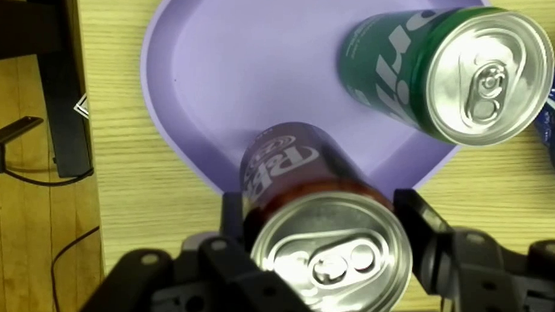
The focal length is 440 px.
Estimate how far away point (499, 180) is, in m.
0.309
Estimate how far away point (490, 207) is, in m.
0.315
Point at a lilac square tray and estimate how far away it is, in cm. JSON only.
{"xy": [257, 15], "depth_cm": 26.0}
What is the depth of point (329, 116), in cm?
28.3
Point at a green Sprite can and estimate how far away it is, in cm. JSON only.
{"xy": [450, 68], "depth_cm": 17.2}
